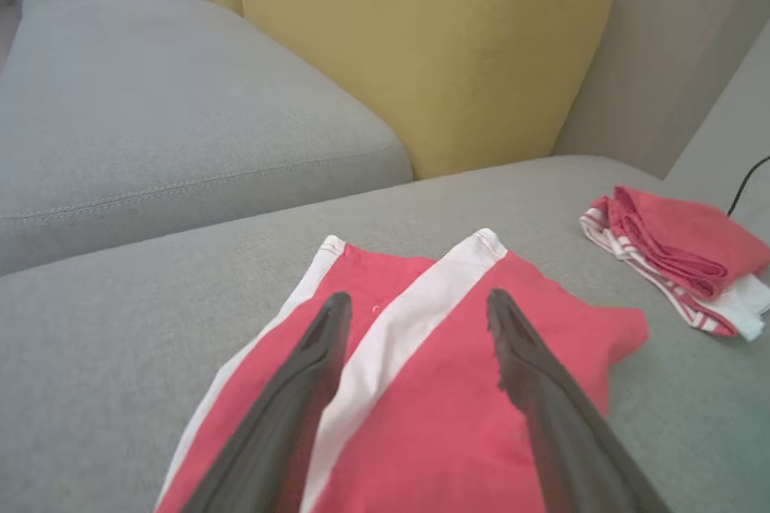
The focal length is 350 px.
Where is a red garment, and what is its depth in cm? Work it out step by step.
Location: (699, 248)
Edge pixels: (615, 188), (738, 276)
Apparent size = sqrt((738 - 615)^2 + (276 - 188)^2) = 151 px
True size ≈ 13.3 cm
Distance = focal length * true size / apparent size = 350 * 13.3 / 151 = 30.8 cm
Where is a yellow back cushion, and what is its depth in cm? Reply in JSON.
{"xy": [465, 68], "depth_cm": 50.1}
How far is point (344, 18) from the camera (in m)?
0.673
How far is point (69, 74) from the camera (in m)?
0.493
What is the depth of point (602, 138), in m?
0.666
